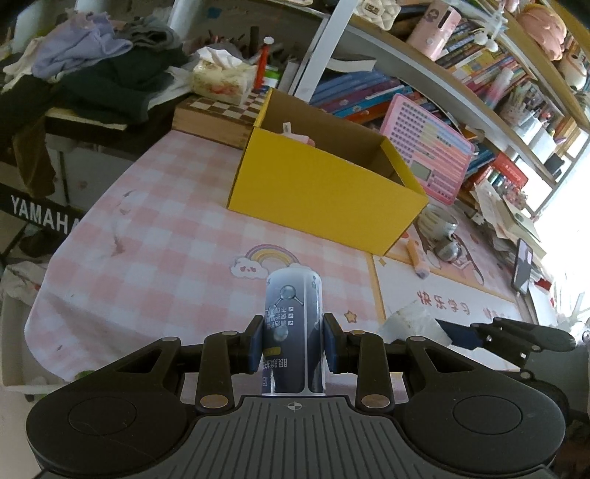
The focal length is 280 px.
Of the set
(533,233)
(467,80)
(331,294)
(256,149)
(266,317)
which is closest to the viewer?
(266,317)

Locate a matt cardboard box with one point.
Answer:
(325, 192)

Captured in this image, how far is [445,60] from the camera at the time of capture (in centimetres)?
54.3

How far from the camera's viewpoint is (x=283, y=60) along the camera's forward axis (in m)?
0.67

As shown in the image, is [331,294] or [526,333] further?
[331,294]

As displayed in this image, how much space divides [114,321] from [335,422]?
0.725 feet

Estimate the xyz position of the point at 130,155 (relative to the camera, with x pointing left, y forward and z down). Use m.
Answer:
(0.278, 0.381, -0.166)

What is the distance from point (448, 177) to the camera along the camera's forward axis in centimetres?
71.5

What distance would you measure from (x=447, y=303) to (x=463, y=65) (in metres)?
0.68

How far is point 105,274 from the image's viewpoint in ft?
0.72

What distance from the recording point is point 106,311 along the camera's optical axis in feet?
0.65

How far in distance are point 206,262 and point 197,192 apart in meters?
0.12

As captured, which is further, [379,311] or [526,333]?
[379,311]

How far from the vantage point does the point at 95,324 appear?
0.613 feet

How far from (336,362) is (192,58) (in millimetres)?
661

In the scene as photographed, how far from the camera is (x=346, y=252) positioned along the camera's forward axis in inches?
15.11

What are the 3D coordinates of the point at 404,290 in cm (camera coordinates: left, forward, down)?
(-15.9, 38.2, 5.3)

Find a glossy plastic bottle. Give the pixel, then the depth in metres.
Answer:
(294, 323), 0.132 metres

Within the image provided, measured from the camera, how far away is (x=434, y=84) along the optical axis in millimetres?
726
